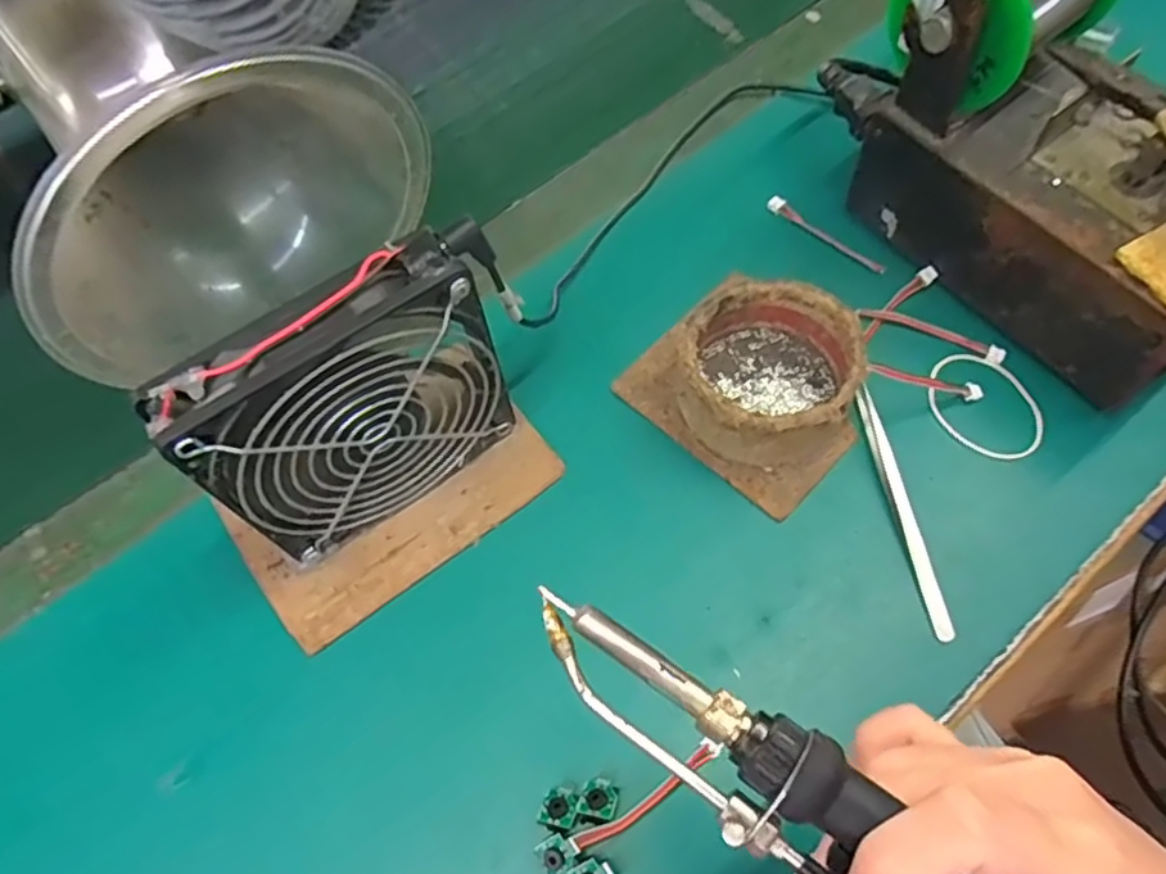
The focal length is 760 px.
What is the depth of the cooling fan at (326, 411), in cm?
31.2
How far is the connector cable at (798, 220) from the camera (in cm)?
42.1
